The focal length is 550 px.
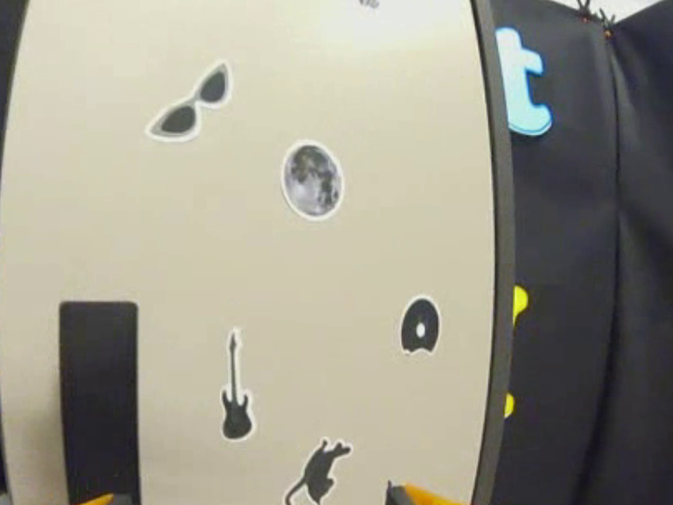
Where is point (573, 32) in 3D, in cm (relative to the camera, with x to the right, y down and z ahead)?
(56.3, -57.6, 108.3)

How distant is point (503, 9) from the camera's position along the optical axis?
104.0cm

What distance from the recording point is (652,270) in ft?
3.269

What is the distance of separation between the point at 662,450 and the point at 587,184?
64.0cm

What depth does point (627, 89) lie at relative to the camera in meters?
1.072

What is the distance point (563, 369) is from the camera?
1008 mm

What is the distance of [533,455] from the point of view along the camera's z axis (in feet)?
3.229

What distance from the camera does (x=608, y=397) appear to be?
1.015m

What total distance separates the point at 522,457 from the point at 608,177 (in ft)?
2.233

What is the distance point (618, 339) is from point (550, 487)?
37.9 cm

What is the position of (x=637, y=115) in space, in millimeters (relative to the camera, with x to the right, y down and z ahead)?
(675, -345, 1046)

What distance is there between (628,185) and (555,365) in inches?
18.20

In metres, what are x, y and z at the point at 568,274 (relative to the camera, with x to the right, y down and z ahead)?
(0.466, 0.045, 1.021)

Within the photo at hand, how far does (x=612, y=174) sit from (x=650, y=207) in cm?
12.1

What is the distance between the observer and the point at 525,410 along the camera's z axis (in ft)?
3.225

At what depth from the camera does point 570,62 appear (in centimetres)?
106.7

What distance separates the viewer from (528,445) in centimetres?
98.2
